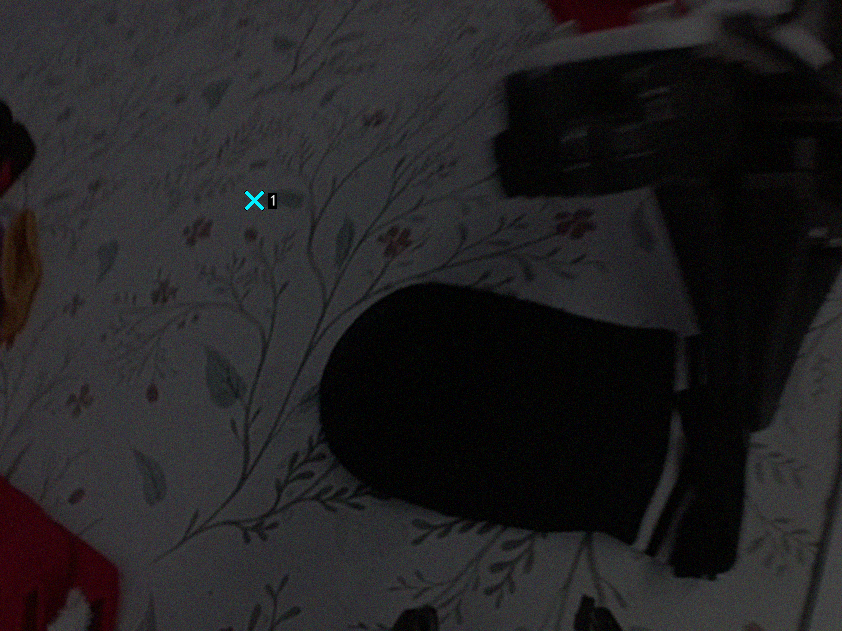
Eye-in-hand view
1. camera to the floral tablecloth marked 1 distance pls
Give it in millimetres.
Around 270 mm.
